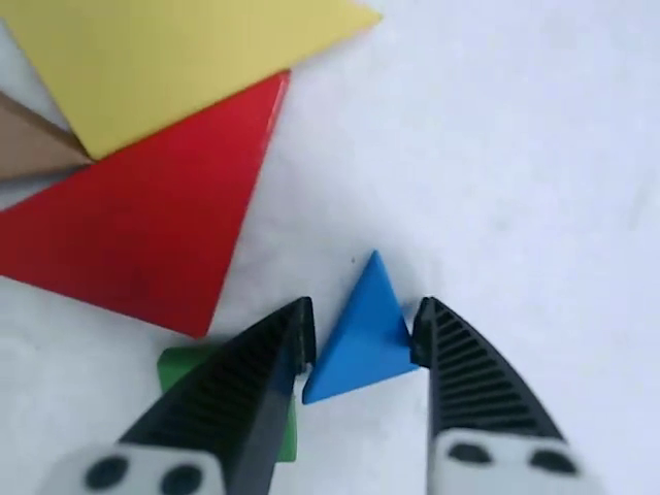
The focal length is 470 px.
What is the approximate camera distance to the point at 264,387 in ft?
0.312

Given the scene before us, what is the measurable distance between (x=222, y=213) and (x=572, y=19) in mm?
84

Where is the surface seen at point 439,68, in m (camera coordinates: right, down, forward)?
(0.024, -0.036, 0.099)

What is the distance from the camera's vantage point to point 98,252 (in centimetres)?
10.8

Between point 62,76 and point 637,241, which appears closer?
point 62,76

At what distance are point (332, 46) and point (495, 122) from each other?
0.128 ft

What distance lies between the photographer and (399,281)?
0.384 ft

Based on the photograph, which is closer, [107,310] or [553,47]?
[553,47]

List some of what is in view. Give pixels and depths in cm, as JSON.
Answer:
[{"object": "small light blue triangle", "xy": [360, 343], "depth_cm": 11.8}]

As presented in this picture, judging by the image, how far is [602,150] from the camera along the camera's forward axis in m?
0.106

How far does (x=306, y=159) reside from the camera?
10.5cm

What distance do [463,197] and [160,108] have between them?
69 millimetres

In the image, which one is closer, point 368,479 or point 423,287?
point 423,287

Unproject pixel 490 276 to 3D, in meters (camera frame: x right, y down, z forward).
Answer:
(0.042, 0.009, 0.118)

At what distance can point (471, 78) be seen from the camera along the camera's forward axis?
10.0 cm

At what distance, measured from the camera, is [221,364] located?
0.327ft

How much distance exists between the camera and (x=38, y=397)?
130 millimetres
